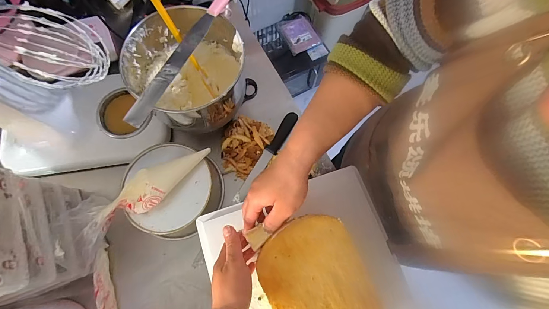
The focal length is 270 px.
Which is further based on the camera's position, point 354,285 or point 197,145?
point 197,145

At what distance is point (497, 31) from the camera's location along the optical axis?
237mm

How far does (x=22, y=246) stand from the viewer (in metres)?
0.41

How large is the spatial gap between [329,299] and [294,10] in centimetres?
130.5

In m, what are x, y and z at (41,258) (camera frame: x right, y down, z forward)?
(-0.390, 0.174, 0.438)

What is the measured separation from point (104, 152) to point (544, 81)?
27.95 inches

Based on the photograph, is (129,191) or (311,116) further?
(129,191)

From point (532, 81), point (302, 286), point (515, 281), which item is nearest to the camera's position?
point (532, 81)

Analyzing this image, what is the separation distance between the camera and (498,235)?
23.2cm

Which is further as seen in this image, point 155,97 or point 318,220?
point 155,97

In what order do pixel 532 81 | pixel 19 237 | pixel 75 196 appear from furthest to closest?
pixel 75 196 → pixel 19 237 → pixel 532 81

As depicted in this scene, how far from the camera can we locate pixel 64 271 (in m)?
0.48

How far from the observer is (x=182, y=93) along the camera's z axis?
0.60 meters

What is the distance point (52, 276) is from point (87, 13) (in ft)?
2.19

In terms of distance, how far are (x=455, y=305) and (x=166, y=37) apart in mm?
845

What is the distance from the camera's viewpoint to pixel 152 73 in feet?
1.94

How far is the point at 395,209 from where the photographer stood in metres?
0.44

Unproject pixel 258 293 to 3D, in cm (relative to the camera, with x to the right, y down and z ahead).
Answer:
(-2.7, 22.5, 43.4)

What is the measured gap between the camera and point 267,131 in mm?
648

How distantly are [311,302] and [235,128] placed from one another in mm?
395

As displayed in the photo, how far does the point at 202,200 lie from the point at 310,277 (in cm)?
26.1

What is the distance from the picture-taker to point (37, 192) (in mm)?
493

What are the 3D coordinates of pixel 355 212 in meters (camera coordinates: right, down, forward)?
(0.181, 0.129, 0.606)
